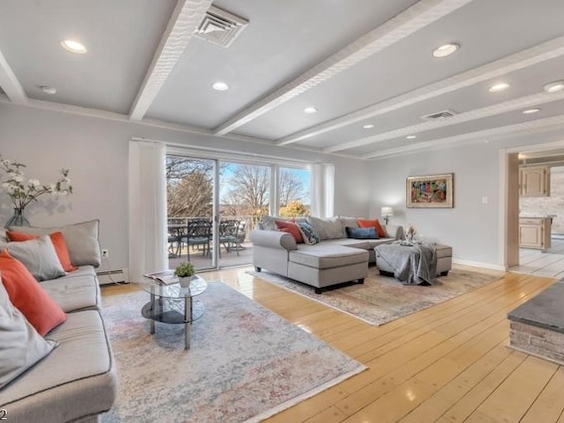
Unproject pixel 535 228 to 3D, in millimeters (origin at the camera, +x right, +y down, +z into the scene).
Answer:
(6114, 421, 7061)

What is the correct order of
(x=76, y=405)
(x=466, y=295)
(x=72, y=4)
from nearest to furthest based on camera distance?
(x=76, y=405)
(x=72, y=4)
(x=466, y=295)

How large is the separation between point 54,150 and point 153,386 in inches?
128

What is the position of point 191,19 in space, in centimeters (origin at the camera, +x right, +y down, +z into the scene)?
(-58, -121, 175)

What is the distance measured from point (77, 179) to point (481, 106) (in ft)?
17.0

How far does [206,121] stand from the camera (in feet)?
13.6

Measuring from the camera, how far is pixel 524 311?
222cm

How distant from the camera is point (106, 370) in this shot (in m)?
1.07

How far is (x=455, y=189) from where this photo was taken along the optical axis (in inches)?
214

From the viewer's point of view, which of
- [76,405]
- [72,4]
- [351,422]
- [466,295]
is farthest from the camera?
[466,295]

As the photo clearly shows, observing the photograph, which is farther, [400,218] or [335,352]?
[400,218]

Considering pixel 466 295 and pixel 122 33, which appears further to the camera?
pixel 466 295

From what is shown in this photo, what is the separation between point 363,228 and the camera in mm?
5293

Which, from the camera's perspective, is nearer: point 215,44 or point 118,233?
point 215,44

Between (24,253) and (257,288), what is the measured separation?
7.86 ft

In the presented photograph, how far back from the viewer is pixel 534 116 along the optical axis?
3.99 meters

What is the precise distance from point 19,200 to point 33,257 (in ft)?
4.69

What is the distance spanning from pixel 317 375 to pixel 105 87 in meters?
3.37

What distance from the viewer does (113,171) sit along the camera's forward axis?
3.79 metres

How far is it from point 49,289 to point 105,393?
1.46 m

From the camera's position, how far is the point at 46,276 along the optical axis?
89.0 inches

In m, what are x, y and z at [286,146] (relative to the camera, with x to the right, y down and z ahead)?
(0.08, -1.28, 5.57)

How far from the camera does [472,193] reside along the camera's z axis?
5214 mm
